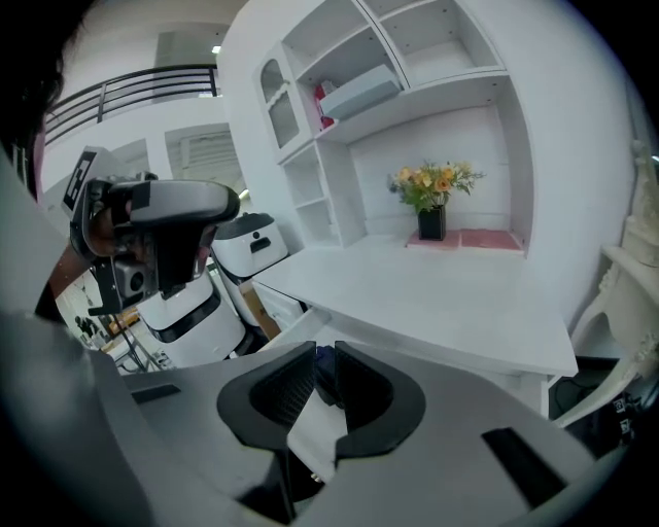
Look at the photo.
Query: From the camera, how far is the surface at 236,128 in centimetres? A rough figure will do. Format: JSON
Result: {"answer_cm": 125}
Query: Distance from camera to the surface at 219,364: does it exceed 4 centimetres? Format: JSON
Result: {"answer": true}
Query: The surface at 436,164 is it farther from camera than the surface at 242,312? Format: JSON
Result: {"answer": false}
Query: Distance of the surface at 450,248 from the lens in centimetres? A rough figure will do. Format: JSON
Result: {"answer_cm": 44}
